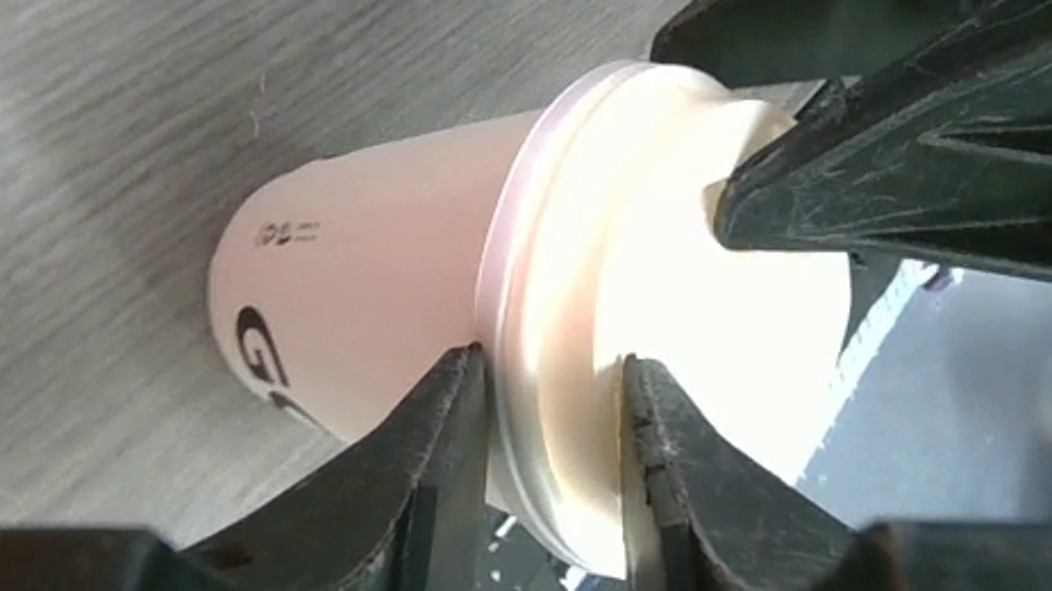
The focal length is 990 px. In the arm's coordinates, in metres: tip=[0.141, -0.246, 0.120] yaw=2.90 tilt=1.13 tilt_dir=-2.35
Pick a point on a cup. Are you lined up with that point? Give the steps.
Cup: pixel (505, 232)
Where the gripper would land, going straight down: (320, 344)
Offset right in the image ≈ -0.011 m (as if seen from straight overhead; perspective puts the point's pixel right of the landing spot)
Offset up in the image ≈ 0.021 m
Image right, in the arm's axes = (cos(yaw), sin(yaw)) = (cos(2.90), sin(2.90)) = (-0.971, 0.239)
Image up, in the arm's axes = (-sin(yaw), cos(yaw)) = (-0.239, -0.971)
Move = offset right × image right + offset up × image up = -0.011 × (-0.971, 0.239) + 0.021 × (-0.239, -0.971) = (0.006, -0.023) m
New position = tip + move = (0.141, -0.246) + (0.006, -0.023) = (0.147, -0.269) m
Distance to move = √(0.006² + (-0.023)²) = 0.024 m
Lined up (within 0.02 m)? 0.024 ≥ 0.02, so no
